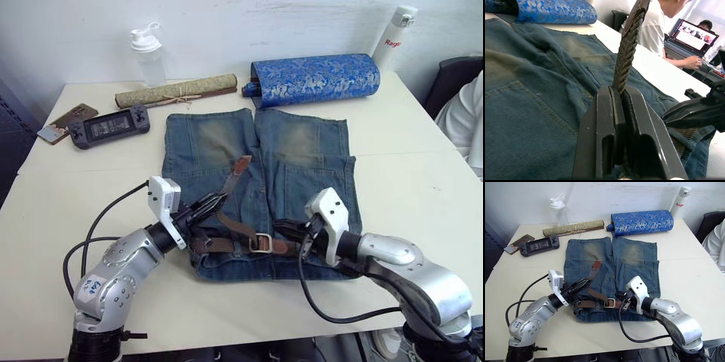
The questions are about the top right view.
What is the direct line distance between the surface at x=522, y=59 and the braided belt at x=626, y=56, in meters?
roughly 0.227 meters
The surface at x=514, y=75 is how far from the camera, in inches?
roughly 8.8 inches
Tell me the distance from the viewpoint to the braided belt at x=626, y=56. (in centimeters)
roughly 9.0 centimeters
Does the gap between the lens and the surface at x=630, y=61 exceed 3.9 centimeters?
yes
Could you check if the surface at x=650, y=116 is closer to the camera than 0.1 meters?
yes
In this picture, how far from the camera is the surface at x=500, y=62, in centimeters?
roughly 22.9 centimeters
